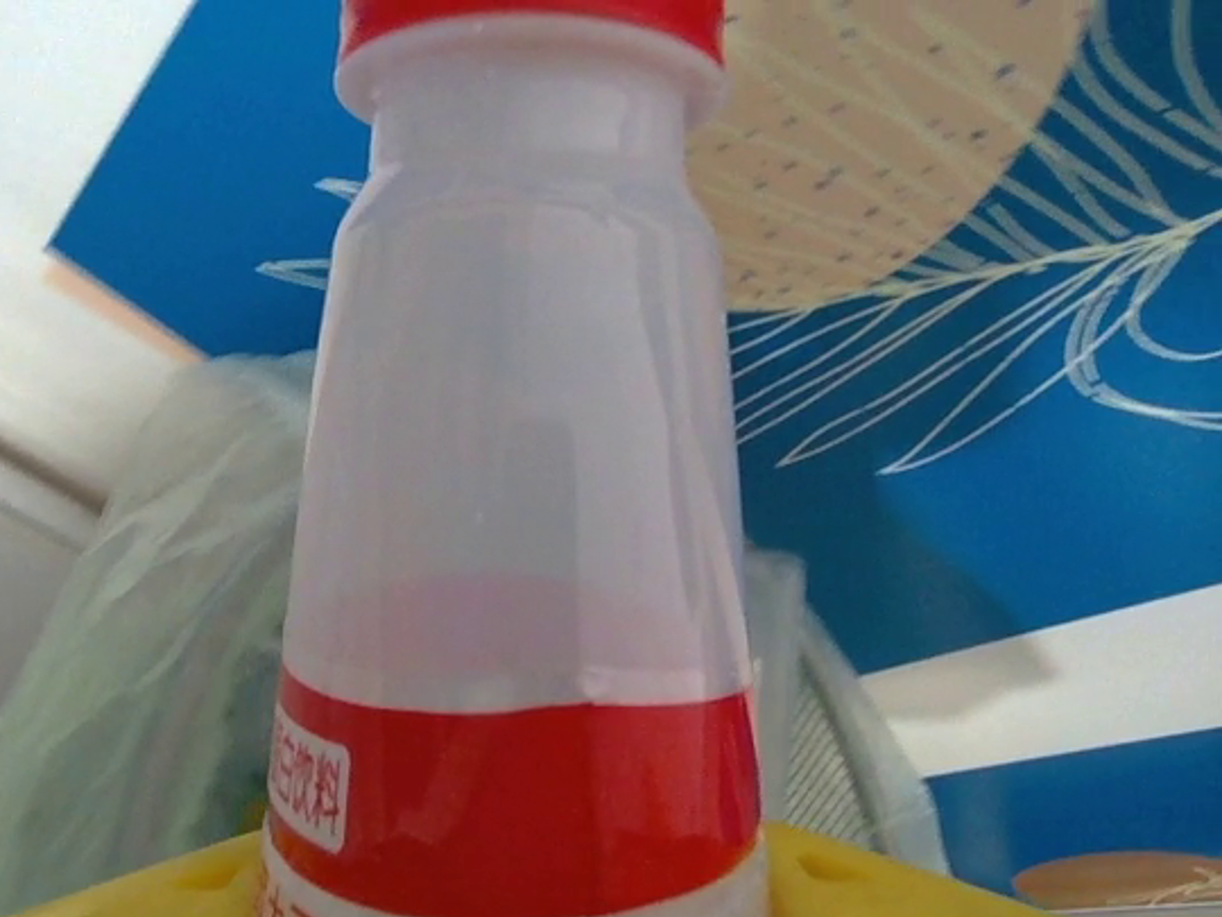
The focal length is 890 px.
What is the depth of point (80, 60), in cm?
27.0
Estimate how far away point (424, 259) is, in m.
0.074
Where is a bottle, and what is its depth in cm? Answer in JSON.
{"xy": [512, 893], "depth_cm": 6.3}
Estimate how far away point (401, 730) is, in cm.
6.6
